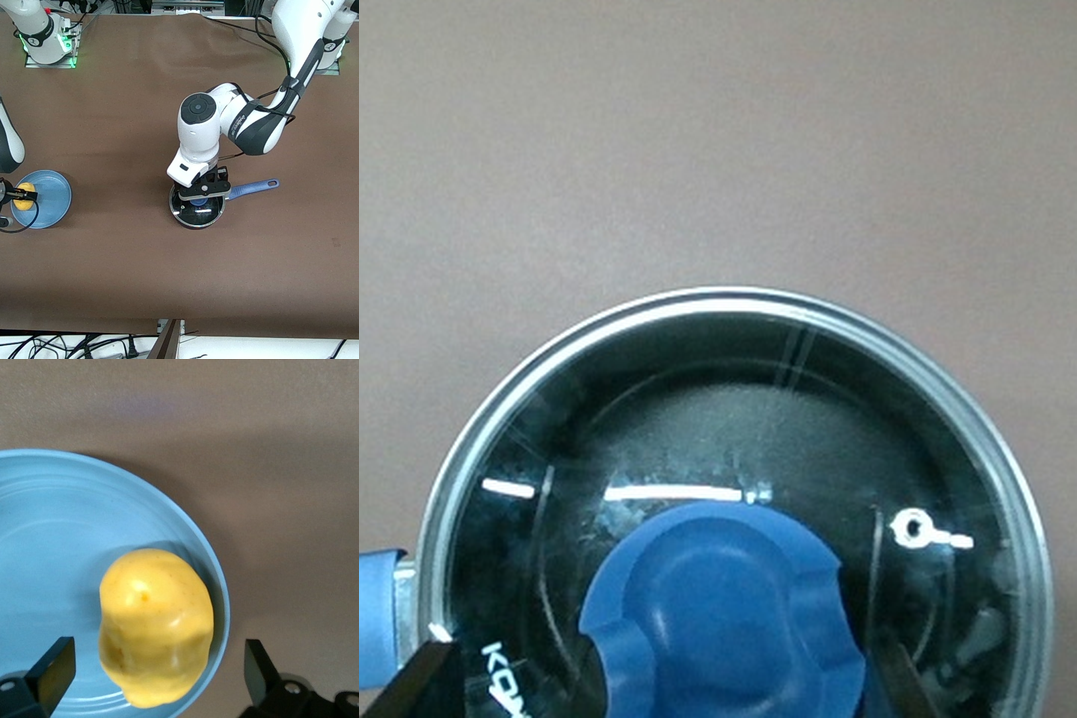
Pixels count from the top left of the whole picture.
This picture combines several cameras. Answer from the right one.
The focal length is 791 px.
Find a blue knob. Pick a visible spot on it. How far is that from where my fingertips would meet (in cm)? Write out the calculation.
Where the fingertips would meet: pixel (665, 667), depth ≈ 16.4 cm
Blue knob: pixel (720, 649), depth ≈ 16.6 cm
Forward = object depth - fingertip depth = 16.6 - 16.4 = 0.2 cm
Right of the fingertips ≈ 1.1 cm
Down from the fingertips ≈ -0.3 cm
Straight-line distance = √(forward² + right² + down²) = √(0.2² + 1.1² + (-0.3)²) = 1.2 cm
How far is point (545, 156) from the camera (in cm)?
31.0
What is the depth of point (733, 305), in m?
0.219
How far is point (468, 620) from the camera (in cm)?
22.0
